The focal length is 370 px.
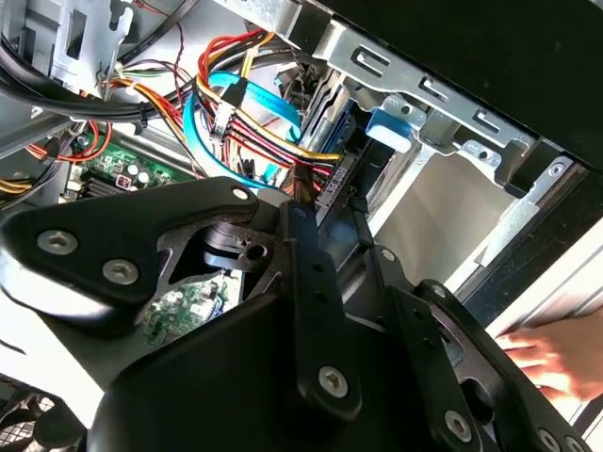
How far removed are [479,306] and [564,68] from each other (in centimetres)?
9.5

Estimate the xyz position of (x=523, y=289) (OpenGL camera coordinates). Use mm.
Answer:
(92, -27, -152)

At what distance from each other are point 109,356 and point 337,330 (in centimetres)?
4.2

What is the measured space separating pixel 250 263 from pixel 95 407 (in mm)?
57

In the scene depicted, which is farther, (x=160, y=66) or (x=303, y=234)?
(x=160, y=66)

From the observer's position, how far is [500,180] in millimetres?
141

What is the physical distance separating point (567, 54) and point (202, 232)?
0.390 feet

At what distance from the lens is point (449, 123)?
0.467 feet

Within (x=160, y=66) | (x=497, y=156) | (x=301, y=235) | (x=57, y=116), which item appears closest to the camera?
(x=301, y=235)

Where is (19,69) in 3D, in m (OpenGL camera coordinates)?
(-0.127, 0.070, -0.167)

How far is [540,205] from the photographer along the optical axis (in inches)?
5.49

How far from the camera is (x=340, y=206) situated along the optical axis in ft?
0.493

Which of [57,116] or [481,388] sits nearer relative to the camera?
[481,388]

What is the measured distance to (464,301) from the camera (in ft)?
0.518

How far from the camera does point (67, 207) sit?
0.245ft

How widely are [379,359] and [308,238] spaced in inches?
1.47

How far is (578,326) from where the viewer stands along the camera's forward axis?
0.369 metres

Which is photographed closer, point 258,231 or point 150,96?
point 258,231

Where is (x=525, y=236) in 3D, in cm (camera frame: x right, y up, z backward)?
(8.6, -0.5, -14.2)

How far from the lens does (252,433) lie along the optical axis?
2.25 inches

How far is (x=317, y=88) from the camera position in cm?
24.4

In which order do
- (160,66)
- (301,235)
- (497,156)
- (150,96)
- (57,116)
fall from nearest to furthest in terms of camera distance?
1. (301,235)
2. (497,156)
3. (150,96)
4. (57,116)
5. (160,66)

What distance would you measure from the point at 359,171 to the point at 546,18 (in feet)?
0.248
